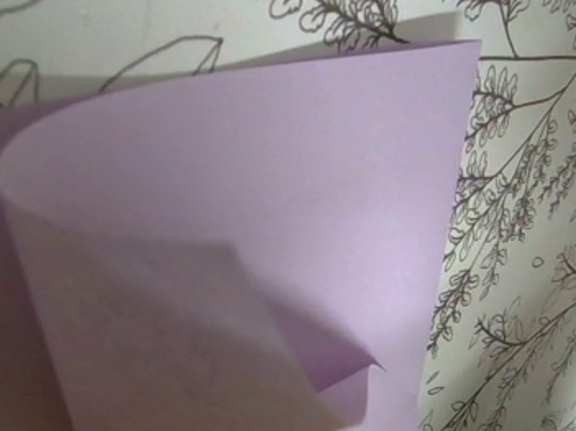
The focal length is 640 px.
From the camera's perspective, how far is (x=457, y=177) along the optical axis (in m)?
0.10

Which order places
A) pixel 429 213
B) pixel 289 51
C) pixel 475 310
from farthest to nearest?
pixel 475 310 > pixel 429 213 > pixel 289 51

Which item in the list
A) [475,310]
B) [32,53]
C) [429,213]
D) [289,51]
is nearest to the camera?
[32,53]

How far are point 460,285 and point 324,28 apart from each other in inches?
2.45

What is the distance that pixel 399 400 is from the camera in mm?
114

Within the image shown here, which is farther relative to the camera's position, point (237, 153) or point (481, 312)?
point (481, 312)

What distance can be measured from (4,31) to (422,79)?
2.25 inches

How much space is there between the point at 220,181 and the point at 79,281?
1.9 cm

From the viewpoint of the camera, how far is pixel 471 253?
120 mm

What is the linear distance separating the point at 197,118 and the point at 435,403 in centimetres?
8.9

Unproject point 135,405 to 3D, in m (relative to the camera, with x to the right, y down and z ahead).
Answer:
(-0.018, 0.022, 0.073)

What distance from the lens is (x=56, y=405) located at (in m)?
0.07

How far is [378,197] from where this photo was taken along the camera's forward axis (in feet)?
0.30

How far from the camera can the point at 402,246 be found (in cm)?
10.0

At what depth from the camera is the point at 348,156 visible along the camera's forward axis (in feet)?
0.28

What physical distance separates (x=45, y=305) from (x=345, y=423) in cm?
6.0

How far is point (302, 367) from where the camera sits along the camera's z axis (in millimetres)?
92

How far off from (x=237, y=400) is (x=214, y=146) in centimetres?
3.5

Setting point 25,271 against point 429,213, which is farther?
point 429,213

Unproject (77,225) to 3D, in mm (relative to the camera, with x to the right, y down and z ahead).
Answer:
(-21, 1, 61)

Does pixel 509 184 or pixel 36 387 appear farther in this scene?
pixel 509 184

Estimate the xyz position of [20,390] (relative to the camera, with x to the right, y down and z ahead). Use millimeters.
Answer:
(-27, 18, 62)

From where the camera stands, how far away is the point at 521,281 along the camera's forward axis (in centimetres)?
14.0
